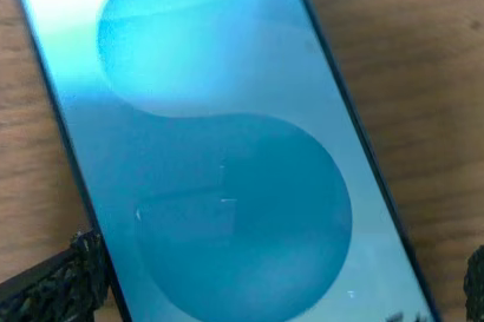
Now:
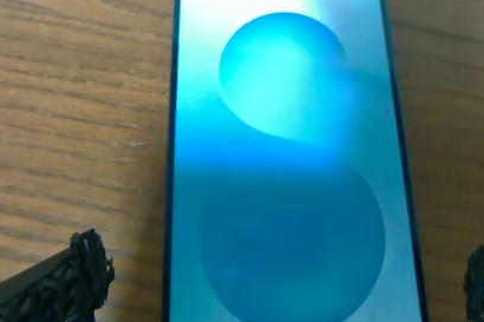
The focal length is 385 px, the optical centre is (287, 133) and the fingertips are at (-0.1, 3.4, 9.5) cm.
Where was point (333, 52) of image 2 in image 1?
out of view
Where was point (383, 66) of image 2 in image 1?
out of view
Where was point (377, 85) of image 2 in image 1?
[289, 18]
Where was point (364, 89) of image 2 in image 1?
[275, 27]
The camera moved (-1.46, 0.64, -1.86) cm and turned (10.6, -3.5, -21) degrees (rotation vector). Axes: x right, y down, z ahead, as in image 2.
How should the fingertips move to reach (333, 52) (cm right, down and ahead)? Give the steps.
Match in image 1: out of view, so can't triangulate
Depth by eye ≈ 12.6 cm
Right of the camera = (x - centre x) × depth / focal length = (333 - 287) × 12.6 / 385 = 1.5 cm
Down from the camera = (y - centre y) × depth / focal length = (52 - 133) × 12.6 / 385 = -2.7 cm
From the fingertips = (right, down, depth) - fingertips = (1.5, -2.7, 12.6) - (-0.1, 3.4, 9.5) = (1.6, -6.1, 3.1) cm
Between the fingers? no
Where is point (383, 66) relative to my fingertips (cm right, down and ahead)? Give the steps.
Match in image 1: out of view, so can't triangulate
Depth by eye ≈ 12.6 cm
Right of the camera = (x - centre x) × depth / focal length = (383 - 287) × 12.6 / 385 = 3.1 cm
Down from the camera = (y - centre y) × depth / focal length = (66 - 133) × 12.6 / 385 = -2.2 cm
From the fingertips = (right, down, depth) - fingertips = (3.1, -2.2, 12.6) - (-0.1, 3.4, 9.5) = (3.2, -5.6, 3.1) cm
Between the fingers? no
